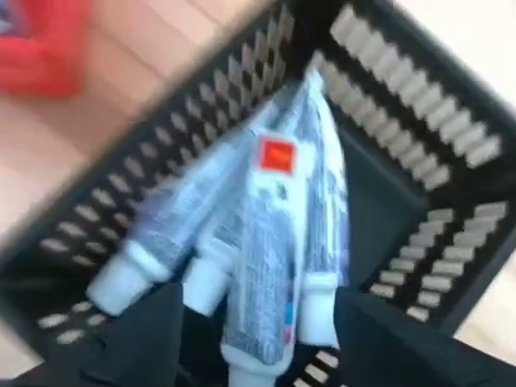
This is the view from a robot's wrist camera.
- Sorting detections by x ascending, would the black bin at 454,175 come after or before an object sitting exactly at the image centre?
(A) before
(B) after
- (B)
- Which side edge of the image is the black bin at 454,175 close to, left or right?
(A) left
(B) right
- (B)
